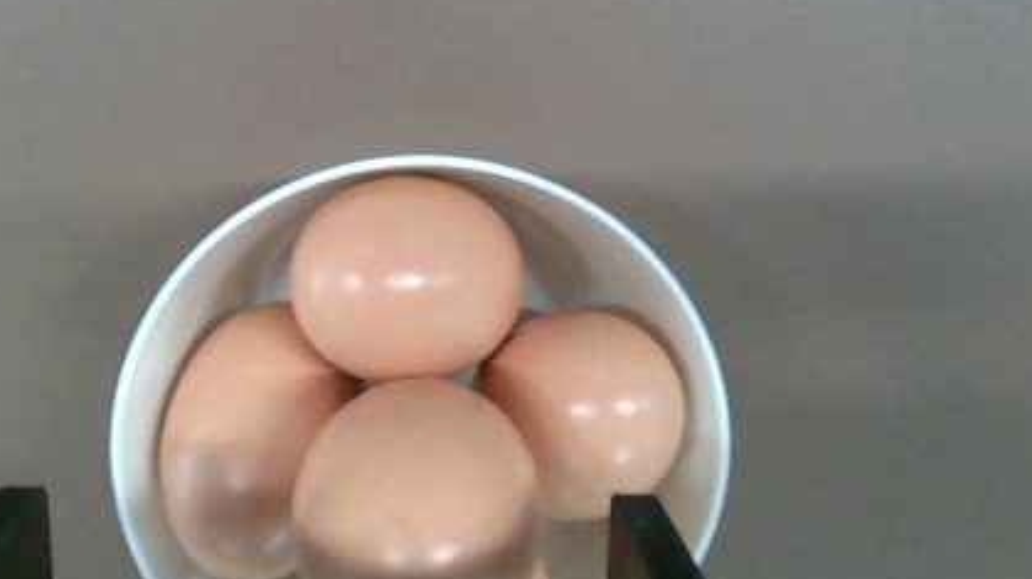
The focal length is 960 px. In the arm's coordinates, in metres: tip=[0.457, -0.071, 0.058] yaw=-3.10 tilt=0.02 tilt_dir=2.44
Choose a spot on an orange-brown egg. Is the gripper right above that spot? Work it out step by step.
Orange-brown egg: at (419, 526)
Going straight down, the gripper lands at: (337, 513)
Gap right in the image ≈ 0.014 m
Gap up in the image ≈ 0.002 m
Image right, in the arm's axes = (cos(yaw), sin(yaw)) = (cos(-3.10), sin(-3.10)) = (-0.999, -0.042)
Image up, in the arm's axes = (-sin(yaw), cos(yaw)) = (0.042, -0.999)
Move = gap right × image right + gap up × image up = 0.014 × (-0.999, -0.042) + 0.002 × (0.042, -0.999) = (-0.014, -0.003) m
Target = tip + move = (0.457, -0.071) + (-0.014, -0.003) = (0.443, -0.074) m
Distance to move = √((-0.014)² + (-0.003)²) = 0.014 m
Lined up (within 0.02 m)? 0.014 < 0.02, so yes
